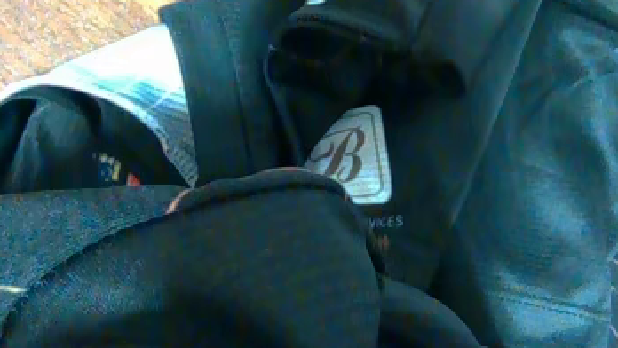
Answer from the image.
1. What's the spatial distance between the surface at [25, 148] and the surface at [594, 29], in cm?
19.5
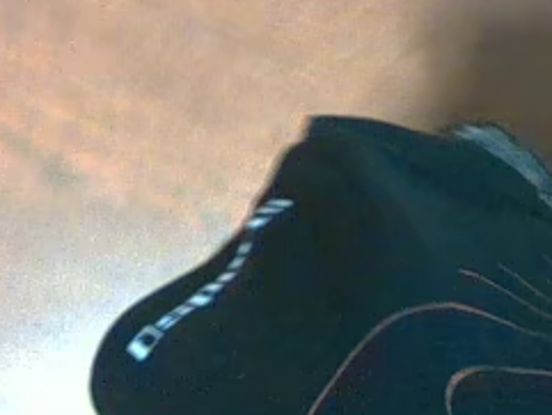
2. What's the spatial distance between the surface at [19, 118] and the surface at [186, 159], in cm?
8.7
